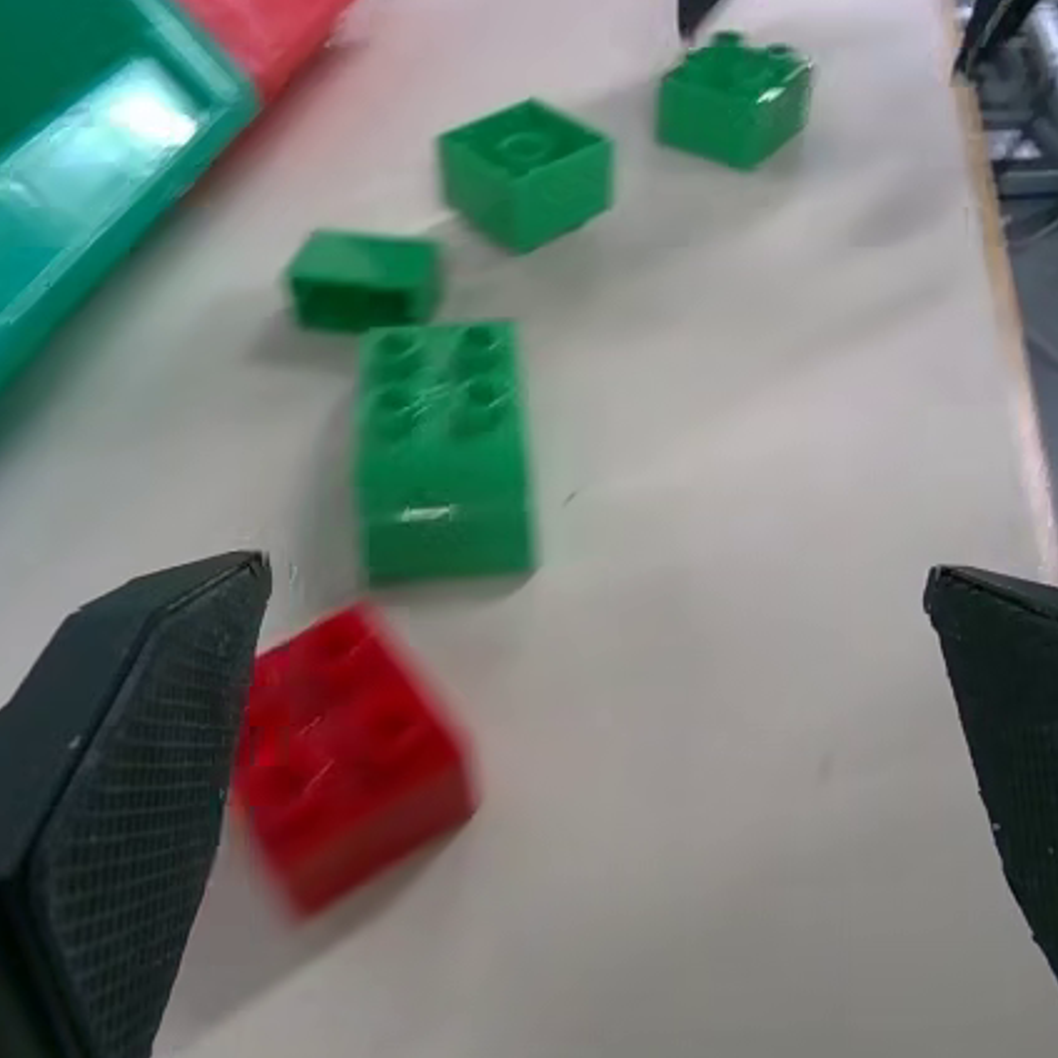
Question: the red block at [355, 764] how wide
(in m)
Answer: I'd say 0.029 m.

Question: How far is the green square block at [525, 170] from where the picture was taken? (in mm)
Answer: I'd say 244 mm.

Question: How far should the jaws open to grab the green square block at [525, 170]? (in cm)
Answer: Something like 4.3 cm.

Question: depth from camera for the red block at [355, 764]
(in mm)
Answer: Estimated at 133 mm.

